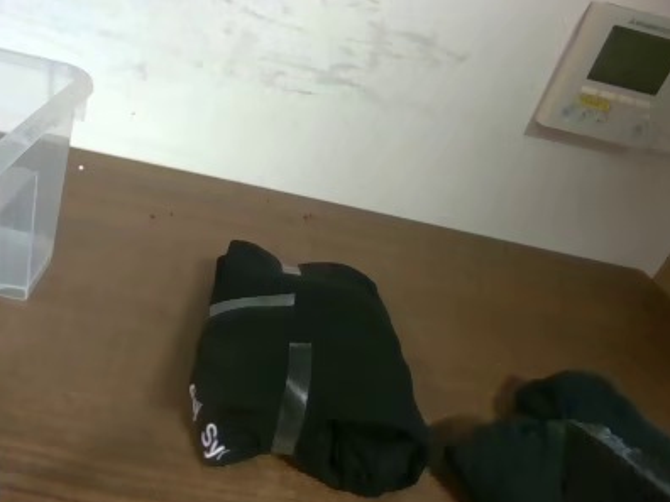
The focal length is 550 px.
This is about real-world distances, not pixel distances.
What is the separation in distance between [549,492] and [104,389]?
270mm

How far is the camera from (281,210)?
1.916 feet

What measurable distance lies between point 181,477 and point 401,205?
45.1 cm

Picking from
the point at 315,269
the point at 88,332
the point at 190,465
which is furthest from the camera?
the point at 315,269

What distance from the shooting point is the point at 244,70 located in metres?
0.553

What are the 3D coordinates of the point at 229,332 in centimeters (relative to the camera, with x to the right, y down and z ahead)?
(-6.2, 4.7, 31.4)

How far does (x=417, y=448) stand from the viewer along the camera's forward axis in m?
0.298

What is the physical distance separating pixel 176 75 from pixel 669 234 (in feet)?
2.009

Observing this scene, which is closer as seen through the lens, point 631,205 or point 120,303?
point 120,303

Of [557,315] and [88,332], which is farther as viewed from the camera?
[557,315]

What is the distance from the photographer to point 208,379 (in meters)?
0.285

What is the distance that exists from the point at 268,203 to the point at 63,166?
26.9cm

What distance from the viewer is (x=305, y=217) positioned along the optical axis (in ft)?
1.933

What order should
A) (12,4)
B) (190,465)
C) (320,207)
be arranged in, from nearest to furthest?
(190,465) → (12,4) → (320,207)

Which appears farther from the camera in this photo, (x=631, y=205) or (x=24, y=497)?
(x=631, y=205)

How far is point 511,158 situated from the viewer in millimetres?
648

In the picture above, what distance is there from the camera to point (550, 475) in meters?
0.092

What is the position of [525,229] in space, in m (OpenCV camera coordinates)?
(0.224, -0.026, 0.699)

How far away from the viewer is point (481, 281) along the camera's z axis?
58.3 cm

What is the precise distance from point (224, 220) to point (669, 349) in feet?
1.475

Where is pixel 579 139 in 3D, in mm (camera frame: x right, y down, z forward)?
(263, -122, 648)

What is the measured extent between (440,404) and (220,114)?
0.364m

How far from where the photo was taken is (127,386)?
1.014 feet
